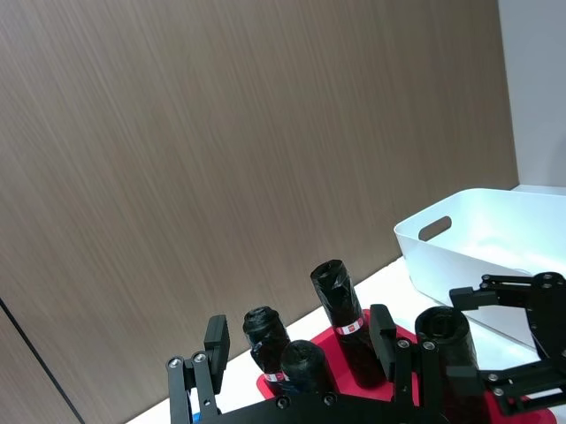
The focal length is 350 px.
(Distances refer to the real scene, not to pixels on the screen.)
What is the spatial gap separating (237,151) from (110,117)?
0.18 m

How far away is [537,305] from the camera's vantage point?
23.7 centimetres

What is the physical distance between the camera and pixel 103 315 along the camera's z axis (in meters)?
0.48

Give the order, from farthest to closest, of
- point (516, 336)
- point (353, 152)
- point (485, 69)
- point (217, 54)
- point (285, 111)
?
point (485, 69), point (353, 152), point (285, 111), point (217, 54), point (516, 336)

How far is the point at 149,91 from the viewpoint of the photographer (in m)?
0.48

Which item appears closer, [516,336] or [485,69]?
[516,336]

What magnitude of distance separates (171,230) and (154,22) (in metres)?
0.29

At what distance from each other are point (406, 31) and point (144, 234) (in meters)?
0.56

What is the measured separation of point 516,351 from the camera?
0.42m

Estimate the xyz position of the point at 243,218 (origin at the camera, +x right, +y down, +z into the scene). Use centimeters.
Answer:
(-6.5, 1.7, 55.5)

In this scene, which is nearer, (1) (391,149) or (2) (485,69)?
(1) (391,149)

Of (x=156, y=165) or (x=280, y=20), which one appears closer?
(x=156, y=165)

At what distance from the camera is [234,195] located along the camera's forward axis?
0.55m

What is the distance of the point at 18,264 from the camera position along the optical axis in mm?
434

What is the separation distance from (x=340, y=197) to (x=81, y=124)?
0.41 meters

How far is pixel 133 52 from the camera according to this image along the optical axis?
0.46 metres

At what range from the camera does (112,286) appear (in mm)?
482

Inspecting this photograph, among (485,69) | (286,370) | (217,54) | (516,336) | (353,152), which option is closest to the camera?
(286,370)

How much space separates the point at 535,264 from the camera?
1.820 ft

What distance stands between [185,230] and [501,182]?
0.71 metres

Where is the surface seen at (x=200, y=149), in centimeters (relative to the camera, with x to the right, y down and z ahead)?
(-12.5, -8.6, 51.6)

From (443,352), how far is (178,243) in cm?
38.0

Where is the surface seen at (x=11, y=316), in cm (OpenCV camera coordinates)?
(-34.4, 13.8, 43.5)
